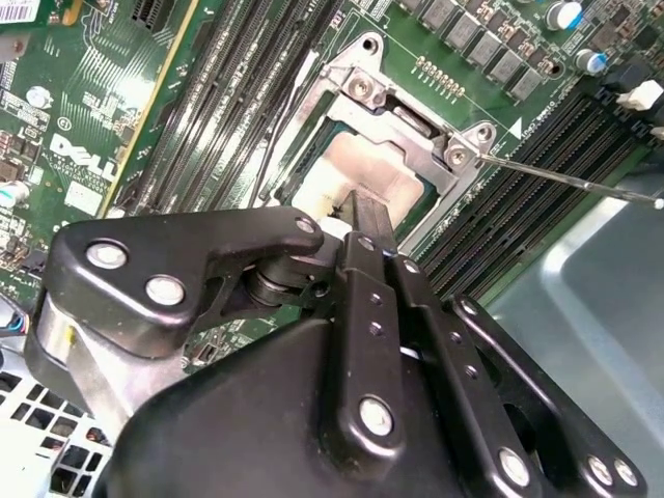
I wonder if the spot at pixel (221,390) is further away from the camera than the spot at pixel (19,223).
no
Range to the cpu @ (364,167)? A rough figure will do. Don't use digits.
one hundred sixty millimetres
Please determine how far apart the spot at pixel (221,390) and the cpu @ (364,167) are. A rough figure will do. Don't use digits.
one hundred sixteen millimetres
